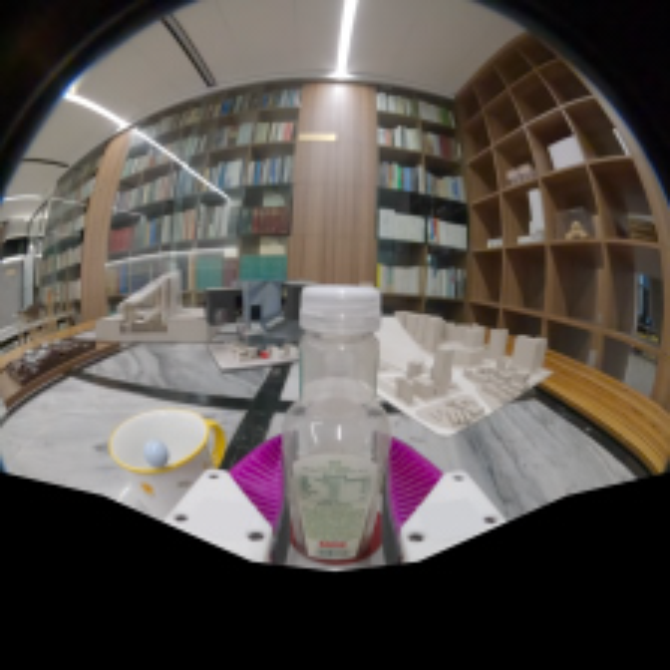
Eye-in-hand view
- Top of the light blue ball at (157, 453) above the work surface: 11.3 cm
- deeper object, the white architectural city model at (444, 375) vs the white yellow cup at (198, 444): the white architectural city model
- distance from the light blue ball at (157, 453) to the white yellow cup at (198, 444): 4.2 cm
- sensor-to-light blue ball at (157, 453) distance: 13.0 cm
